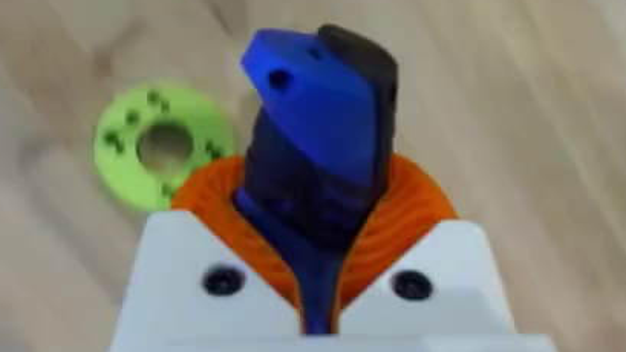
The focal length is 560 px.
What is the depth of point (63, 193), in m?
0.37
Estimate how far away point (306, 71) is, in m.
0.16
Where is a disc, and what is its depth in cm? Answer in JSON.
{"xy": [166, 106], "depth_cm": 37.1}
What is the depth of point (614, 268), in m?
0.49
